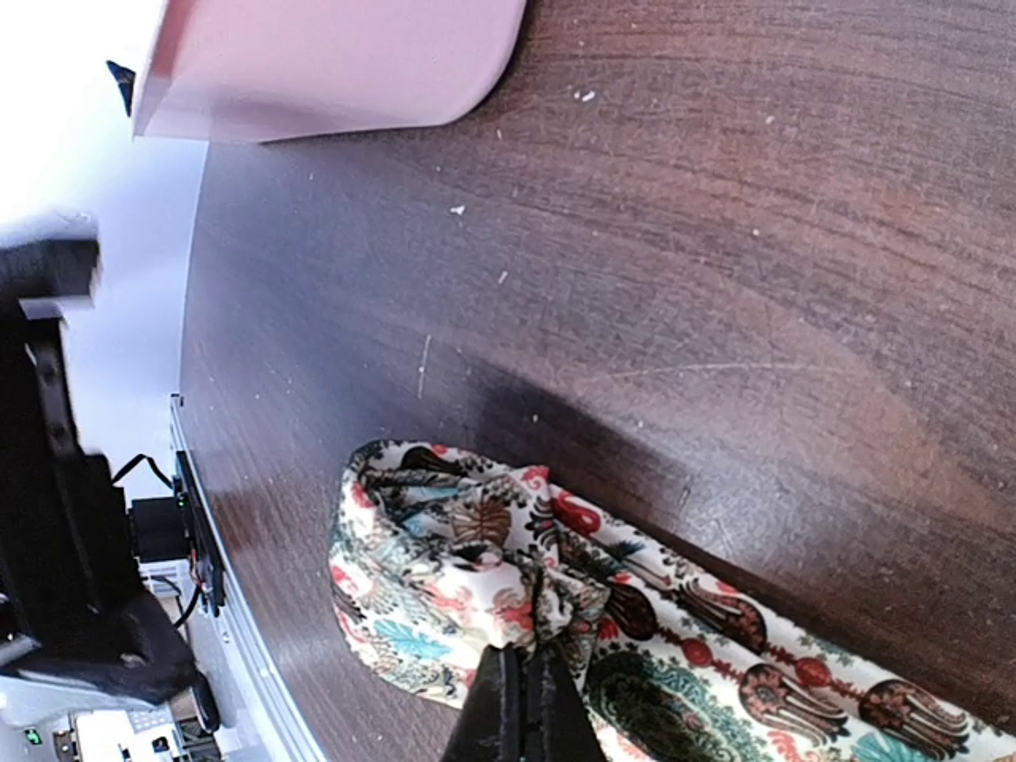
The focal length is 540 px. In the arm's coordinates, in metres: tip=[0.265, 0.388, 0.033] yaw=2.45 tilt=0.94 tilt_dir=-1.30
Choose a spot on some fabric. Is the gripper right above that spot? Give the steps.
Fabric: at (464, 554)
Where the gripper would land: (592, 637)
Error right in the image: about 0.000 m
Error up in the image: about 0.026 m
Image right, in the arm's axes = (cos(yaw), sin(yaw)) = (cos(2.45), sin(2.45)) = (-0.770, 0.638)
Image up, in the arm's axes = (-sin(yaw), cos(yaw)) = (-0.638, -0.770)
Move = error right * image right + error up * image up = 0.000 * (-0.770, 0.638) + 0.026 * (-0.638, -0.770) = (-0.017, -0.020) m
Target = tip + move = (0.265, 0.388) + (-0.017, -0.020) = (0.248, 0.368) m
Distance to move = sqrt((-0.017)^2 + (-0.020)^2) = 0.026 m
Lined up (within 0.02 m)? 0.026 >= 0.02, so no
